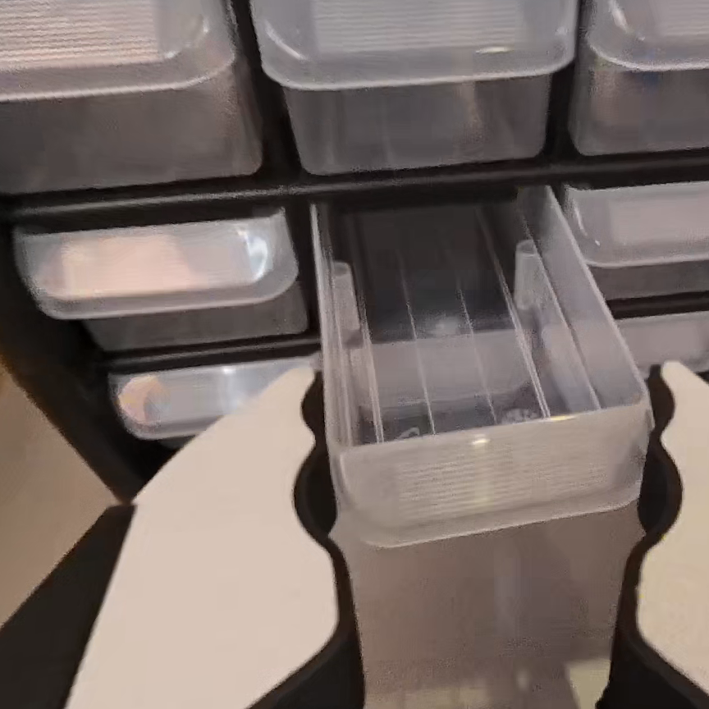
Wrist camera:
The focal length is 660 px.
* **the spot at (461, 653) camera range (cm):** 18.4
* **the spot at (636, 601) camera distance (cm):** 6.8
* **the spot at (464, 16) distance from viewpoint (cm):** 11.8
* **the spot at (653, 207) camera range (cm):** 14.8
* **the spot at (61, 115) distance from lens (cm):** 14.1
